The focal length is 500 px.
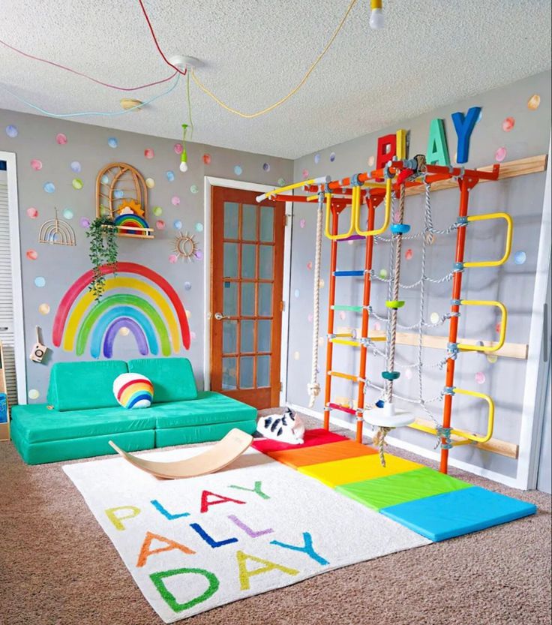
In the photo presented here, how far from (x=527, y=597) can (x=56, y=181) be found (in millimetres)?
3461

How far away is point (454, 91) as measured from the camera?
263cm

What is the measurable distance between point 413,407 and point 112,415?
6.30 feet

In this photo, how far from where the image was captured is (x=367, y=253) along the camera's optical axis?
10.6 feet

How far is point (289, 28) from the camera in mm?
2150

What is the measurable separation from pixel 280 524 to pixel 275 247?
2.60 metres

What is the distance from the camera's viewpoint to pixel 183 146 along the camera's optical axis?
12.5 ft

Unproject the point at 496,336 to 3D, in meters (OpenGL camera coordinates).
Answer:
(1.21, -0.13, -2.74)

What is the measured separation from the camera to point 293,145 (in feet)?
12.9

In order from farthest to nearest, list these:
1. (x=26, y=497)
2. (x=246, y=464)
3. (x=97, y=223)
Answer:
(x=97, y=223), (x=246, y=464), (x=26, y=497)

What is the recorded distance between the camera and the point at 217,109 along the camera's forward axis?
3166mm

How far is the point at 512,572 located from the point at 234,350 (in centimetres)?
274

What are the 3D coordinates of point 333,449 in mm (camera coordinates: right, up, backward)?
(361, -864, -3164)

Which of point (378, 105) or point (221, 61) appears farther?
point (378, 105)

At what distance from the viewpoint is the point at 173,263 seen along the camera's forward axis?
389cm

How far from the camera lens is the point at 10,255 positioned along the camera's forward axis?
11.0 ft

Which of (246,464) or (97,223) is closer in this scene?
(246,464)

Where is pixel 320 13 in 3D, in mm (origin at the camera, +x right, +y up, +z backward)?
(180, 1208, -2029)

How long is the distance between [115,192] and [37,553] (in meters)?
2.49

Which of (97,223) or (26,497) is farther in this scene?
(97,223)

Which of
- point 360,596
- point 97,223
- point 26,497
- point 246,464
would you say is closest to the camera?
point 360,596

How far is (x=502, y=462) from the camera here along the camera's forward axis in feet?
8.98

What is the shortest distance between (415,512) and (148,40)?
2.47m
